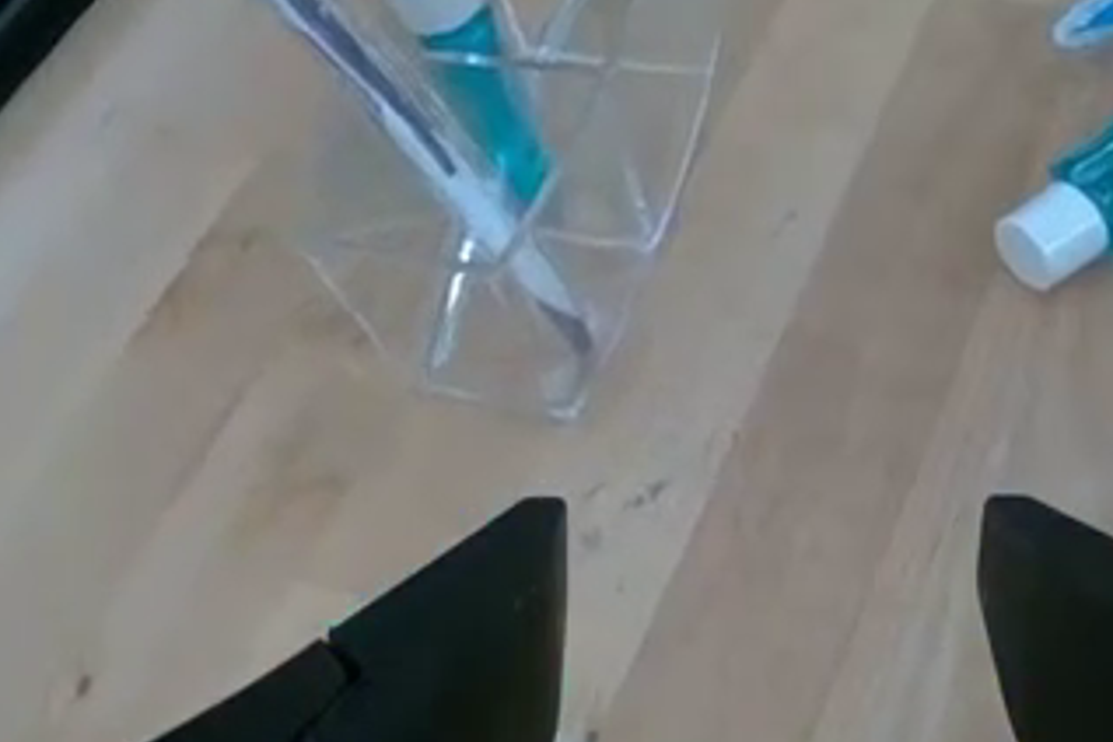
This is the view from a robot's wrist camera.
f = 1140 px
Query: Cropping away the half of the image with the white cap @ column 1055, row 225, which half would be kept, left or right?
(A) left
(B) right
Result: A
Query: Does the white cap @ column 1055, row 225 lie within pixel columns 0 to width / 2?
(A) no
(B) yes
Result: A
